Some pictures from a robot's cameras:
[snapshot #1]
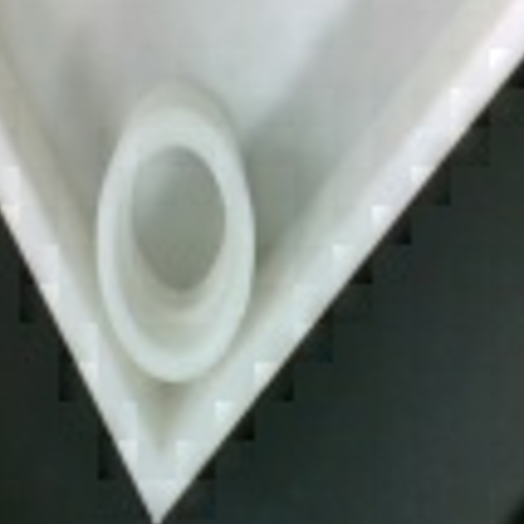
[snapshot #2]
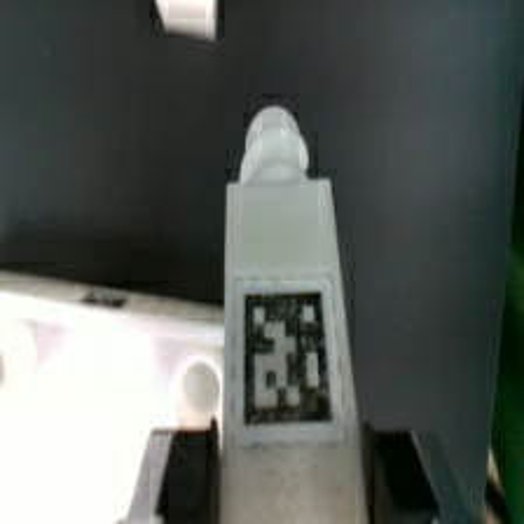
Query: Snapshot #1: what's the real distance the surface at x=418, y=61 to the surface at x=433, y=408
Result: That's roughly 50 mm.
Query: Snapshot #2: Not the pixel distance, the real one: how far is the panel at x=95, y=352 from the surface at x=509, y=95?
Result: Just about 278 mm.
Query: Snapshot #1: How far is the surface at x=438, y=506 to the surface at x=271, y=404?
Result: Just about 47 mm.
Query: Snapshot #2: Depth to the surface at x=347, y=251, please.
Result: About 236 mm from the camera.
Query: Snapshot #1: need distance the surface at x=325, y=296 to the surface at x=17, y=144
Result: Roughly 66 mm in a straight line.
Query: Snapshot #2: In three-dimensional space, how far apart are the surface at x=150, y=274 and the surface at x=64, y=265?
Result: The distance is about 50 mm.
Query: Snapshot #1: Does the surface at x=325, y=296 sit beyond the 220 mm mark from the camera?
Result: No.
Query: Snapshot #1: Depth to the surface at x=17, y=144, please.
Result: Approximately 157 mm.
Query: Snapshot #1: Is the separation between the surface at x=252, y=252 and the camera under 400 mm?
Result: Yes.
